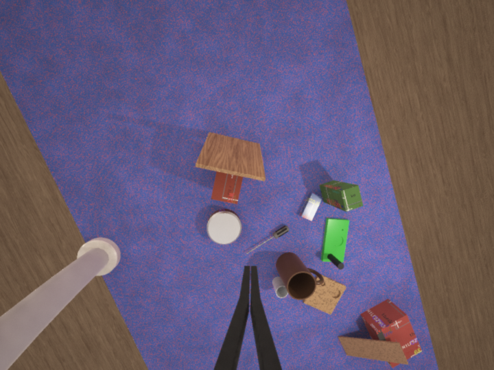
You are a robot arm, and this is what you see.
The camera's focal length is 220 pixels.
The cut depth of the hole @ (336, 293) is 0.7 centimeters.
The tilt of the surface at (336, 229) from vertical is 90°.
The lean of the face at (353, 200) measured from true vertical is 90°.
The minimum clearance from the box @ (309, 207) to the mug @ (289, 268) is 10.1 centimeters.
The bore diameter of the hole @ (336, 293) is 2.7 centimeters.
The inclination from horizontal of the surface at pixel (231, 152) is 65°.
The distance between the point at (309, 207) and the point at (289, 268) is 15.9 centimeters.
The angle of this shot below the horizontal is 81°.
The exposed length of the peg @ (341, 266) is 5.6 centimeters.
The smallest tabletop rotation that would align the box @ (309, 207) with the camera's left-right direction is 66°.
